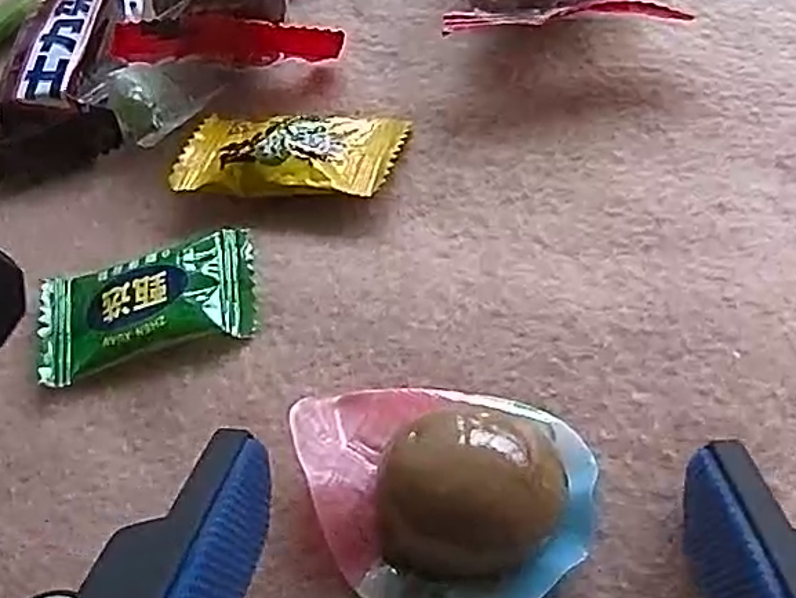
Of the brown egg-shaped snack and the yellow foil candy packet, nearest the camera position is the brown egg-shaped snack.
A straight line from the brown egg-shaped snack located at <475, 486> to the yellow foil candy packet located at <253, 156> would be 0.089 m long.
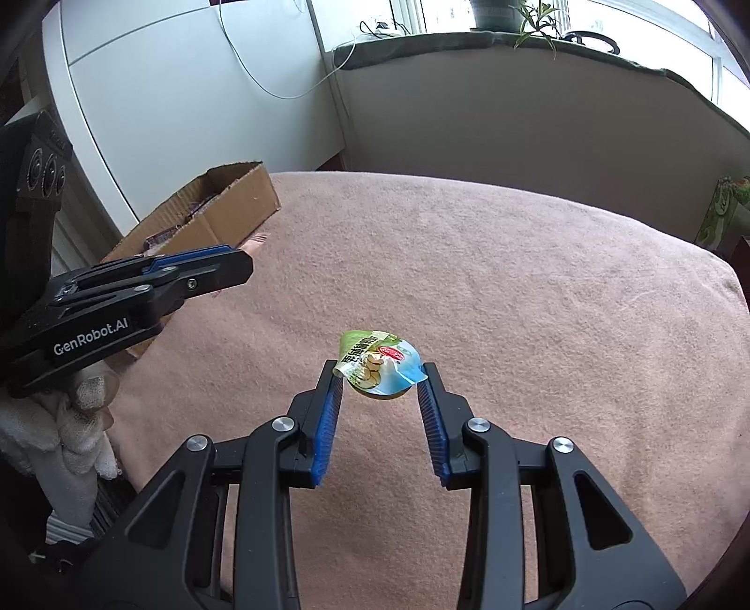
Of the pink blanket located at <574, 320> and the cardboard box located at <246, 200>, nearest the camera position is the pink blanket.
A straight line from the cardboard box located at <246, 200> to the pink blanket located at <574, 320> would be 0.320 m long.
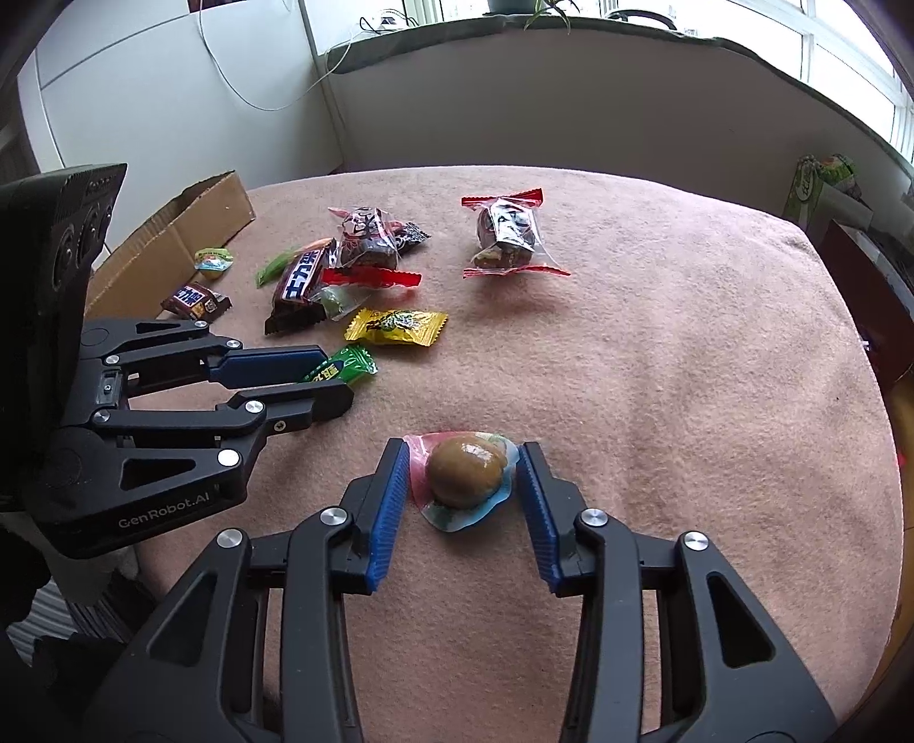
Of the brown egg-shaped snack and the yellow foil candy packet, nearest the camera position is the brown egg-shaped snack.
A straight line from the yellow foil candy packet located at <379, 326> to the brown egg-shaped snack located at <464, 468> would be 0.088 m long.
